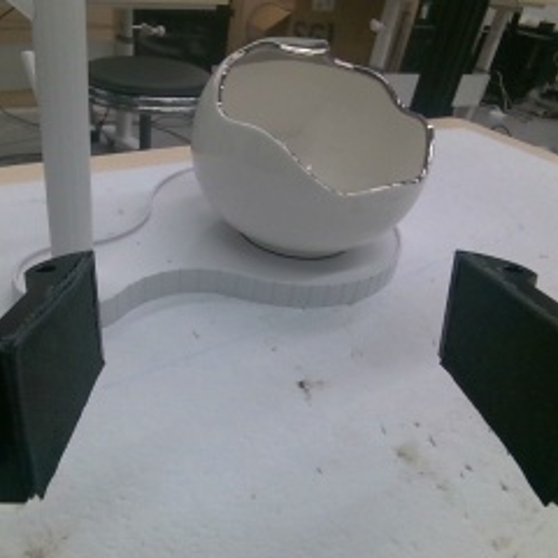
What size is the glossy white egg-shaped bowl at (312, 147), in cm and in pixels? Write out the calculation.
True size ≈ 12.3 cm
Edge pixels: (205, 93), (406, 210)
Size in pixels = sqrt((406 - 205)^2 + (210 - 93)^2) = 233 px
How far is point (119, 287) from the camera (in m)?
0.258
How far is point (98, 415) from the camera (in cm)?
20.4
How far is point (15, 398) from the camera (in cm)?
7.0
